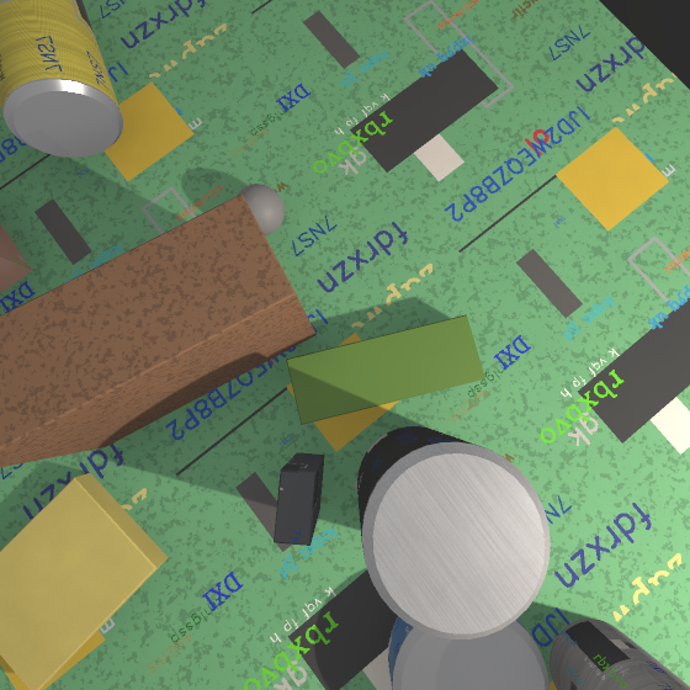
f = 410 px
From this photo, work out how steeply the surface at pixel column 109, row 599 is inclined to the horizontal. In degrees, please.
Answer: 0
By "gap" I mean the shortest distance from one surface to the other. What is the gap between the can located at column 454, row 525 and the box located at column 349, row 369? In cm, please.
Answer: 1.8
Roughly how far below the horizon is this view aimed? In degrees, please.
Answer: 82
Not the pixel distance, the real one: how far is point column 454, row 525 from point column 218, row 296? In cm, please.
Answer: 13.1
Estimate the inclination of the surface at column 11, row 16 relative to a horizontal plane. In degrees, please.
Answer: 4
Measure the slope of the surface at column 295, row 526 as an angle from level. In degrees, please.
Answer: 0
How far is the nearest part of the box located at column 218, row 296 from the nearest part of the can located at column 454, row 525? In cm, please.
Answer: 8.0
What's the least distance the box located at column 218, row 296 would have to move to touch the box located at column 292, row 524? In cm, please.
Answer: 6.3
